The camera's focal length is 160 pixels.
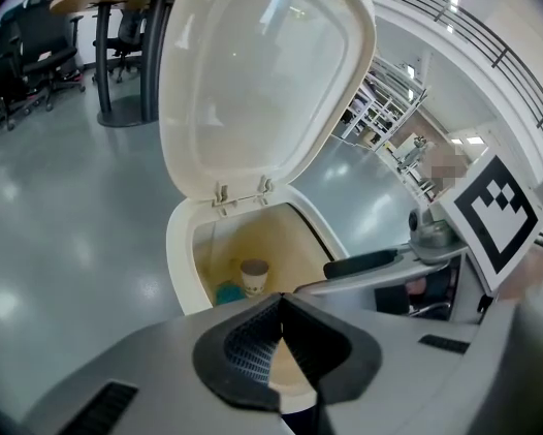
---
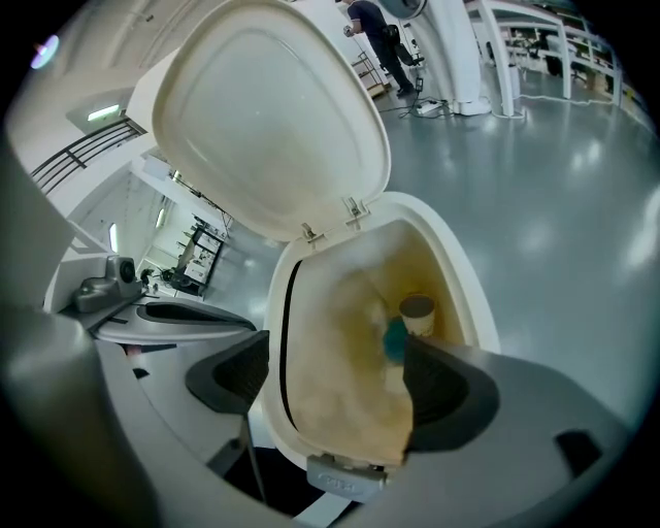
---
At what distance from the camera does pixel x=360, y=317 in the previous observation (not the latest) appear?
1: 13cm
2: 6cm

2: 6cm

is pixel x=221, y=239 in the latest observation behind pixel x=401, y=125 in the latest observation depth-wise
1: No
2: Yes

2: Yes

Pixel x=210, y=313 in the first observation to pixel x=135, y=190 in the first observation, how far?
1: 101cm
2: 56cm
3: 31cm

2: 56cm

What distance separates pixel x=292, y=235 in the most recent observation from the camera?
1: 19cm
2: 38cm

1: 19cm

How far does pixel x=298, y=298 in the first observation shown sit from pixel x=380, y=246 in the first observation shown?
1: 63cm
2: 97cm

2: 97cm

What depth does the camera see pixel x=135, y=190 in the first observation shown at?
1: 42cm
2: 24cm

1: 42cm

